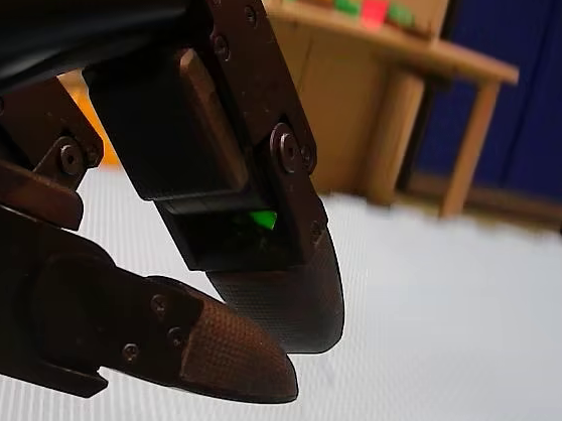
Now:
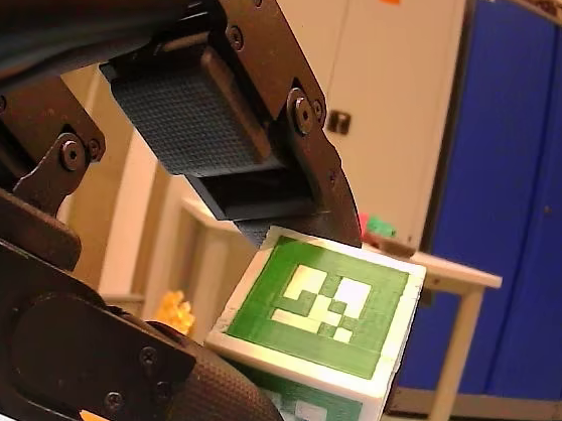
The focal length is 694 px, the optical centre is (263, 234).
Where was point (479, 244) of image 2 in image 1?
[497, 40]
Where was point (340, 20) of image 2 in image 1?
out of view
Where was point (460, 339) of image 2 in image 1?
[477, 127]
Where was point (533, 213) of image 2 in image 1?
[550, 18]
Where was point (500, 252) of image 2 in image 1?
[517, 50]
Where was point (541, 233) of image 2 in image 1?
[558, 38]
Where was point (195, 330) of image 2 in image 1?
hidden
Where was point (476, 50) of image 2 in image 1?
out of view
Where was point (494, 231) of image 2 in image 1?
[511, 29]
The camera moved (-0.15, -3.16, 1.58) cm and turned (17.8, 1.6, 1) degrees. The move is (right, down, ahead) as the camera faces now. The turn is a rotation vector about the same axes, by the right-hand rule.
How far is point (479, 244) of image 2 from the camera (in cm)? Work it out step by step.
Match in image 1: (497, 40)
Lens distortion: too large to triangulate
Depth ≈ 287.7 cm
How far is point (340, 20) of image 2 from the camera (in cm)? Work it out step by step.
Match in image 1: out of view, so can't triangulate
Depth ≈ 258.0 cm
